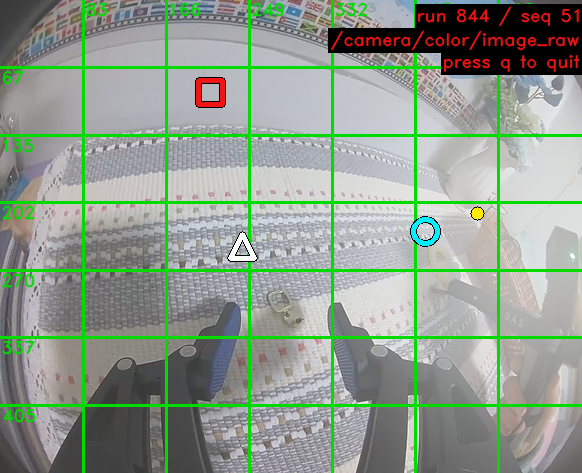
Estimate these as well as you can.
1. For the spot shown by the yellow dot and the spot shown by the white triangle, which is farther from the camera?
the spot shown by the yellow dot
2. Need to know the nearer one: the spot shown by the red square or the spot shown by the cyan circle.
the spot shown by the red square
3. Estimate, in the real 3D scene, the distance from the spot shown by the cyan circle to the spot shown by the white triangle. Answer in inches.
9.3 inches
